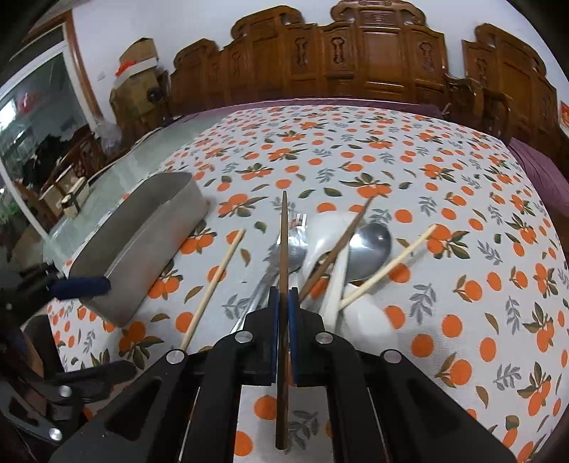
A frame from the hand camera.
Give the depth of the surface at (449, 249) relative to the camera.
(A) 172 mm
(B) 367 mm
(A)
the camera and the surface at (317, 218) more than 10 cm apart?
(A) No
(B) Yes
(B)
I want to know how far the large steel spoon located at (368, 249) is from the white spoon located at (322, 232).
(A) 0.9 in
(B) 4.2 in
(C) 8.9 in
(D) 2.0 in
(D)
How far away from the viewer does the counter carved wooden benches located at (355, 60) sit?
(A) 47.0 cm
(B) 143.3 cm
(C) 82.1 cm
(C)
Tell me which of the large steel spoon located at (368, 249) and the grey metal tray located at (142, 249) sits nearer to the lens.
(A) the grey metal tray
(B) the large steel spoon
(B)
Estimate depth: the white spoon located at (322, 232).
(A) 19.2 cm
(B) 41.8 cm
(A)
